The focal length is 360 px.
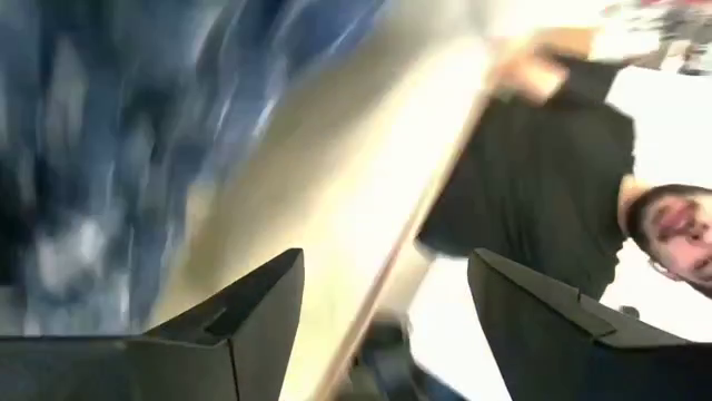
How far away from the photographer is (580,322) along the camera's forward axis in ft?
0.206

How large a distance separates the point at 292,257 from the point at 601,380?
0.230 ft

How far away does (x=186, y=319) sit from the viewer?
0.207 feet

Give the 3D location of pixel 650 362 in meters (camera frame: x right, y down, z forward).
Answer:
(0.040, 0.022, 0.049)

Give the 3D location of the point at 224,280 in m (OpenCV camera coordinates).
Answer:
(-0.106, 0.060, 0.284)

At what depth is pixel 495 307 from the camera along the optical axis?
0.289ft

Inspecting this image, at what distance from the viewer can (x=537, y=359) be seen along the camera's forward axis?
0.073 meters

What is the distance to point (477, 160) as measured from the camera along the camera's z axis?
69.1cm

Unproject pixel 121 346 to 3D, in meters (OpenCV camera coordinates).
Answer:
(-0.023, 0.014, 0.034)

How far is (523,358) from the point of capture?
7.8 centimetres

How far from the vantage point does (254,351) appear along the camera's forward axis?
66 millimetres

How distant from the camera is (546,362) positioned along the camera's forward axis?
2.76 inches

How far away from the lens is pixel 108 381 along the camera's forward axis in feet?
0.111
